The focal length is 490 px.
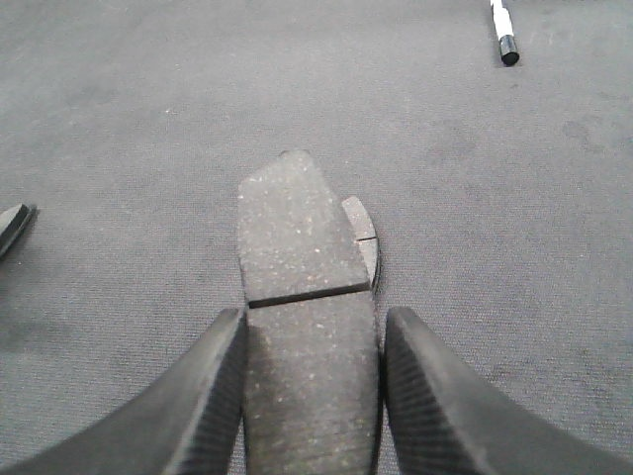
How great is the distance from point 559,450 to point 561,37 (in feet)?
1.88

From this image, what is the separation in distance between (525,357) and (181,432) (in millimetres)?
289

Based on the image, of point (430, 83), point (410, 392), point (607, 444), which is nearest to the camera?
point (410, 392)

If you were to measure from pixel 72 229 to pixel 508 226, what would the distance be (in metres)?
0.38

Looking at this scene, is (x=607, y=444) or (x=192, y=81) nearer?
(x=607, y=444)

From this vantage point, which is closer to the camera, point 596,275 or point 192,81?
point 596,275

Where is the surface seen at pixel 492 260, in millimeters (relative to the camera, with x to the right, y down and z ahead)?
(131, 28, 360)

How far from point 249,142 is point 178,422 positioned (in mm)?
448

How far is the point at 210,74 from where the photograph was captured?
23.81 inches

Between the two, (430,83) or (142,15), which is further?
(142,15)

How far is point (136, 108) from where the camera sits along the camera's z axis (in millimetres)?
581

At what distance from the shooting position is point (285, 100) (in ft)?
1.78

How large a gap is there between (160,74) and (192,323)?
1.252 ft

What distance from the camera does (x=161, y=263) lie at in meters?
0.41

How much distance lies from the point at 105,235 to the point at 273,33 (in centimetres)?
35.8

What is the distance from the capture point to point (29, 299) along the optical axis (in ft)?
1.36

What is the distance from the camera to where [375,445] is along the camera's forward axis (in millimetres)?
106

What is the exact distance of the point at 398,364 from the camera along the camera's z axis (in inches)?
4.03

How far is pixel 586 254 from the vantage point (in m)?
0.35

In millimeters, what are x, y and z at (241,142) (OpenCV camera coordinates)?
(-74, -82, 504)

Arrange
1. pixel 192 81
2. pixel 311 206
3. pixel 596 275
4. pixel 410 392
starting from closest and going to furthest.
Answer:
pixel 410 392
pixel 311 206
pixel 596 275
pixel 192 81

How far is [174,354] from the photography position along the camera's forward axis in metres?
0.35

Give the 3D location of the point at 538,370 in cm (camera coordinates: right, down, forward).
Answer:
(13.8, 9.1, 30.3)
